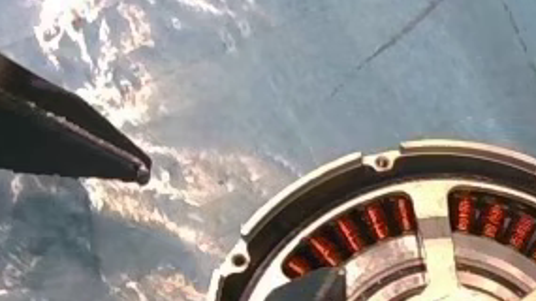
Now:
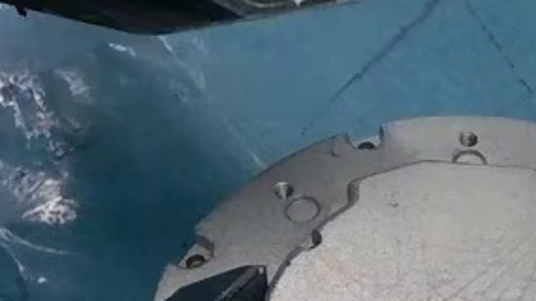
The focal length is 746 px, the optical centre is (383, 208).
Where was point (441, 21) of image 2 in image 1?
out of view
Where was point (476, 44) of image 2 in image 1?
[497, 23]
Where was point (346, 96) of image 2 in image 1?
[374, 63]
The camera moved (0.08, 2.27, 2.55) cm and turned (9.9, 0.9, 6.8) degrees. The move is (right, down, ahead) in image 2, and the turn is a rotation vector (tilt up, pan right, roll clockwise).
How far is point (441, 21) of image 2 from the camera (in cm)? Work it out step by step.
Same point in image 1: out of view, so can't triangulate
Depth ≈ 18.9 cm
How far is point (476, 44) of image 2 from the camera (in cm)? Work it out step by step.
Same point in image 1: (497, 23)
Lens distortion: small
Without the rotation = (497, 23) rotated by (-9.9, -0.9, -6.8) degrees = (467, 144)
Disparity in y = 144 − 44 = 100 px
Pixels from centre = 144 − 208 = -64 px
Depth = (focal length × move down − pixels from centre × move ahead) / disparity = (746 × 2.27 − (-64) × 2.55) / 100 = (1693.42 − (-163.2)) / 100 = 1856.62 / 100 = 18.6 cm
